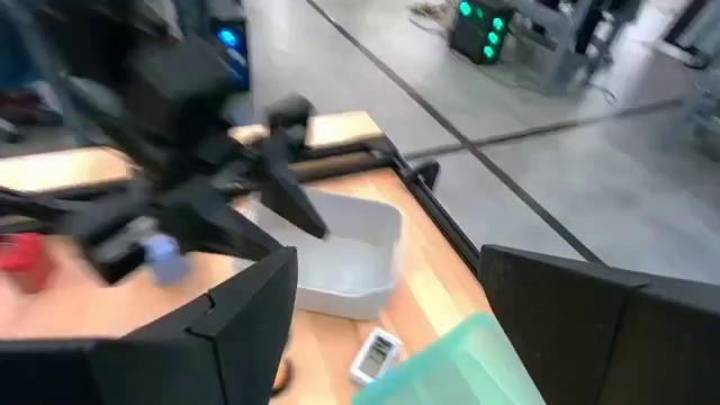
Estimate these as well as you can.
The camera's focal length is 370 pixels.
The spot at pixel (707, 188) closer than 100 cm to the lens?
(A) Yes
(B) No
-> B
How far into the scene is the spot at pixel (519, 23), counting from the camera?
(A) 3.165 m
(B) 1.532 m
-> A
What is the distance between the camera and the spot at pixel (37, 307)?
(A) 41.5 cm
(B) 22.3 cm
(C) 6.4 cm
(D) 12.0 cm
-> A
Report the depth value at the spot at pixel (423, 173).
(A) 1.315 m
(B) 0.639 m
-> B
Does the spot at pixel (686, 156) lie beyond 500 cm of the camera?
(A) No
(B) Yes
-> A
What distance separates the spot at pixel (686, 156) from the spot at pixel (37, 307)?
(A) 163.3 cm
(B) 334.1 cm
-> B
